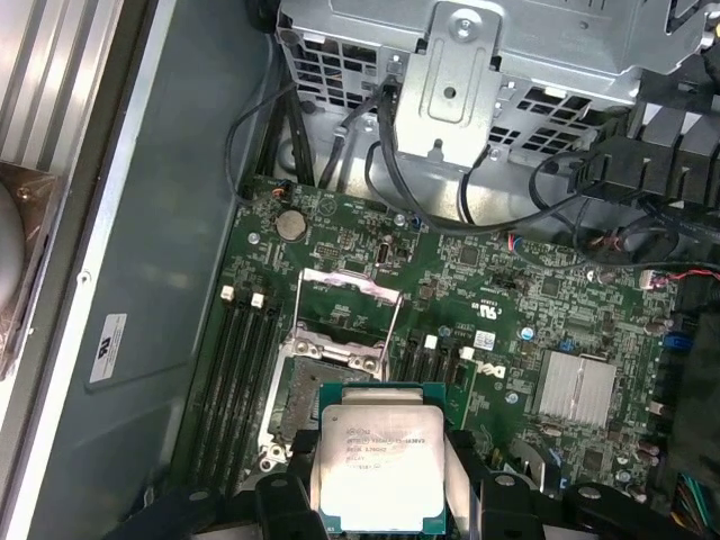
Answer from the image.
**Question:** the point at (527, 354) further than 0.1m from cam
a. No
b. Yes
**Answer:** b.

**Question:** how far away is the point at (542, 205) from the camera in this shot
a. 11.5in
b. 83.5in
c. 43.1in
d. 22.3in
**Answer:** a.

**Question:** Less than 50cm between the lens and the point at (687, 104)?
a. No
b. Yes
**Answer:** b.

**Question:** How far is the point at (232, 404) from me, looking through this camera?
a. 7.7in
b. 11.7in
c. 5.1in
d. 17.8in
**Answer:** b.

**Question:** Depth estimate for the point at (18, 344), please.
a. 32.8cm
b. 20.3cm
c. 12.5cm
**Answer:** a.

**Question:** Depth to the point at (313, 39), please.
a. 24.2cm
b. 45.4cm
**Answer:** a.

